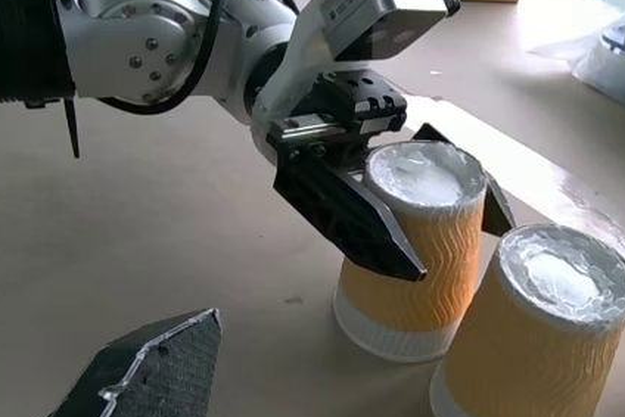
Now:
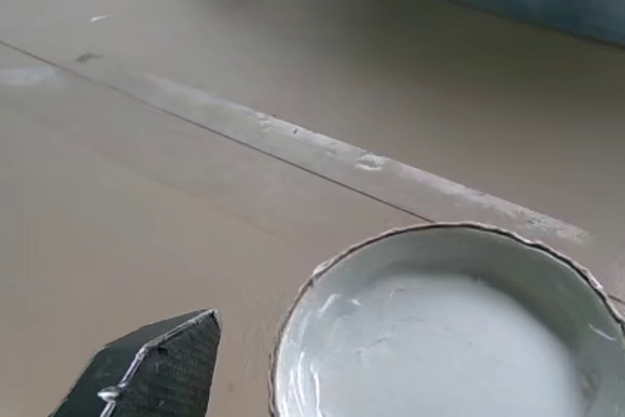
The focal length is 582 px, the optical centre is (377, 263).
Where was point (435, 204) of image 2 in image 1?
out of view
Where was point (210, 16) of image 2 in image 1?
[520, 98]
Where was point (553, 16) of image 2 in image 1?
out of view
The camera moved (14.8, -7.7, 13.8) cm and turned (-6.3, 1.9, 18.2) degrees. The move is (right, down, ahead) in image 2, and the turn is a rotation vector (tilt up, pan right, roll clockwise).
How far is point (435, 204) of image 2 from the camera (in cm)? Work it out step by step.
Match in image 1: out of view, so can't triangulate
Depth by eye ≈ 22.1 cm
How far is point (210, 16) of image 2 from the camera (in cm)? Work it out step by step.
Match in image 1: (520, 98)
Lens distortion: small
Without the rotation = (520, 98) rotated by (6.3, -1.9, -18.2) degrees = (435, -7)
Disparity in x = 435 − 210 = 225 px
Pixels from centre = 435 − 377 = 58 px
Depth = (focal length × move right − pixels from centre × move ahead) / disparity = (582 × 14.8 − 58 × 13.8) / 225 = (8613.6 − 800.4) / 225 = 7813.2 / 225 = 34.7 cm
